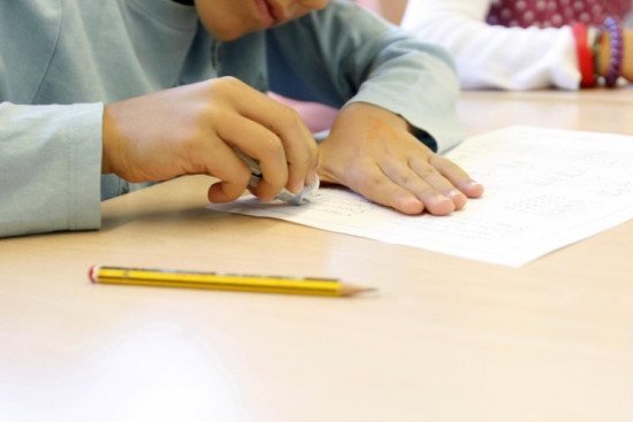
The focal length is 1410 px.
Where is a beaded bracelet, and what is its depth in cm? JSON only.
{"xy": [615, 51], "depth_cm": 130.7}
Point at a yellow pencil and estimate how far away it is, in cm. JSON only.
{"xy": [222, 282], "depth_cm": 69.1}
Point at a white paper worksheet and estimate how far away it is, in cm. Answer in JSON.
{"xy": [532, 191], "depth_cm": 84.7}
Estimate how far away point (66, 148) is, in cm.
77.7
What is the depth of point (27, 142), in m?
0.772
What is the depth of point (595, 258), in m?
0.729
